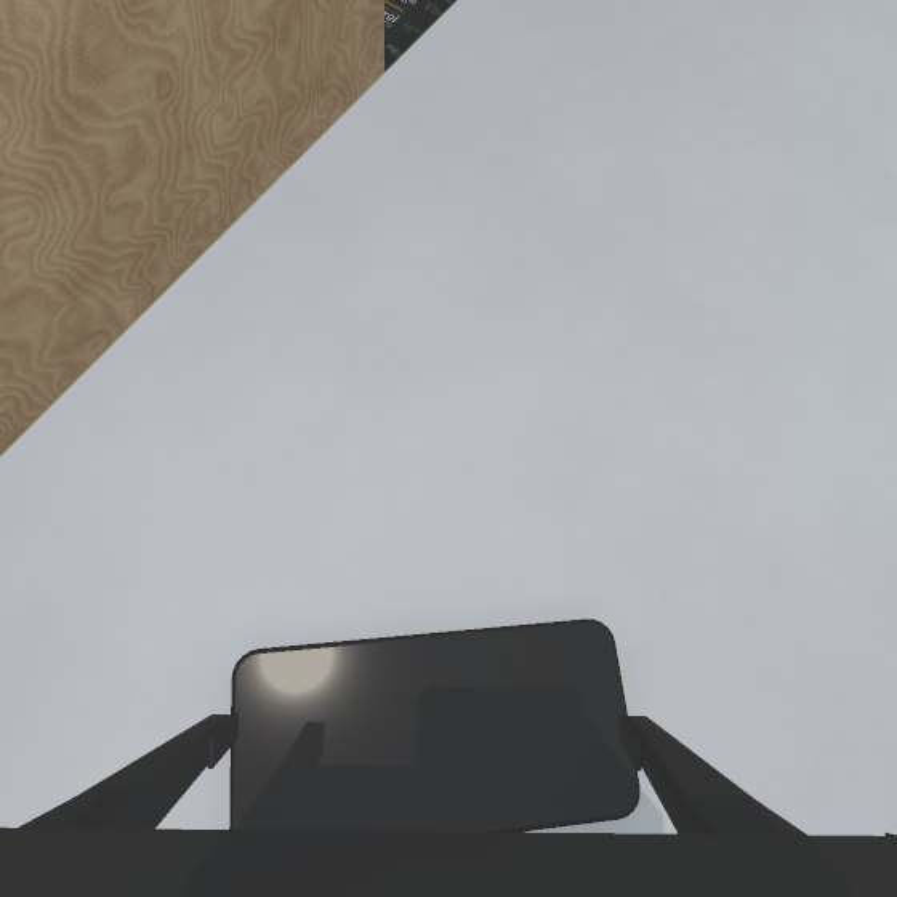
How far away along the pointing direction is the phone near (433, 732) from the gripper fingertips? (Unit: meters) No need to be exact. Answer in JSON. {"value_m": 0.09}
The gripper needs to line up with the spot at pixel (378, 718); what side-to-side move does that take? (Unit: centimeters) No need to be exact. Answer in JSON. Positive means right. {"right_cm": -2}
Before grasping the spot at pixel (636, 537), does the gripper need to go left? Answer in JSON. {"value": false}
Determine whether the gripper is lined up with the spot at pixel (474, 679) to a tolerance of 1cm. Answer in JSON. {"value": false}
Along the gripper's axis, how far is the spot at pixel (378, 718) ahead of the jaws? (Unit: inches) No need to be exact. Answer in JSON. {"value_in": 4}
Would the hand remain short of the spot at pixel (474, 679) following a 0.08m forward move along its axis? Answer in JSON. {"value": true}
